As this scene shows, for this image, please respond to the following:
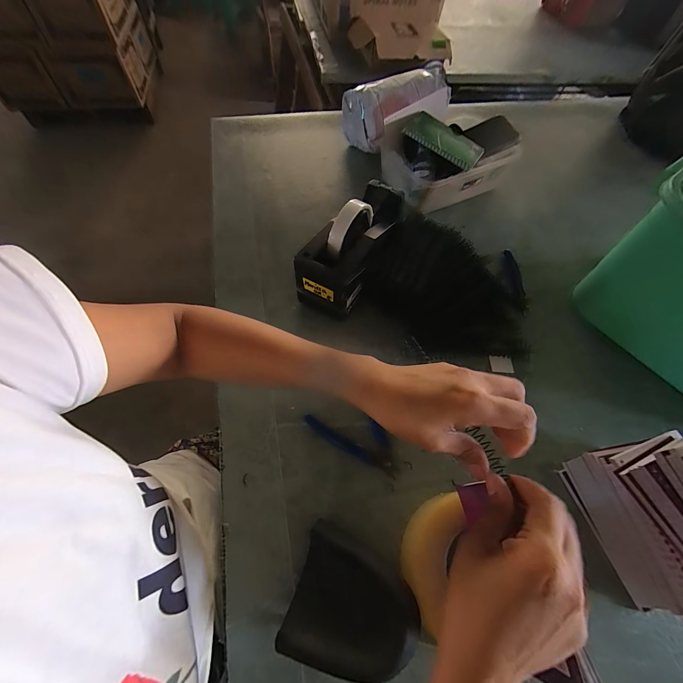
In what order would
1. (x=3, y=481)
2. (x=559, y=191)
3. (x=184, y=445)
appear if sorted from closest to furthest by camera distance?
1. (x=3, y=481)
2. (x=184, y=445)
3. (x=559, y=191)

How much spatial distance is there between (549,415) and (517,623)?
291 millimetres

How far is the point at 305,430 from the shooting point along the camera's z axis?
0.370m

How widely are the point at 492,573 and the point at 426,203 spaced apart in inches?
20.73

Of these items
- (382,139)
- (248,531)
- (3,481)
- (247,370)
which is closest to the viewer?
(3,481)

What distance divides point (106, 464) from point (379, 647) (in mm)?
245

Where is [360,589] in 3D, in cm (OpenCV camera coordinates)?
(1.7, 21.3, 26.9)

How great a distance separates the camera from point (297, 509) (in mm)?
332

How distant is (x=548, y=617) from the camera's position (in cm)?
16.6

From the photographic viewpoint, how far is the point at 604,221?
2.006 ft

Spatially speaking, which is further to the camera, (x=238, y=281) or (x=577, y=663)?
(x=238, y=281)

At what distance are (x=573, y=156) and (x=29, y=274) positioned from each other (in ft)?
3.372

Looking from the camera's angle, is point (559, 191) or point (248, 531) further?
point (559, 191)

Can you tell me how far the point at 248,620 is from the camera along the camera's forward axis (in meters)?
0.287

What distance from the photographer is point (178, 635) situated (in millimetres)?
193

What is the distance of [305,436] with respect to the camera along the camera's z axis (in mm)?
367

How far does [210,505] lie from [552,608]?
13.36 inches

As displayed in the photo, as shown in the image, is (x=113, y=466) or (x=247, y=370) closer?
(x=113, y=466)

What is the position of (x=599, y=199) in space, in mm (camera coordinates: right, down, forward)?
(535, -295, 651)

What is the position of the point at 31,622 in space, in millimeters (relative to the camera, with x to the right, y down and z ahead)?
(-142, 129, 144)

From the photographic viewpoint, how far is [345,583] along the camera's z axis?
27.4 centimetres

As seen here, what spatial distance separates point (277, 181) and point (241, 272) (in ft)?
0.784

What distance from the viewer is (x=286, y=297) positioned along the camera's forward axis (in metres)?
0.460
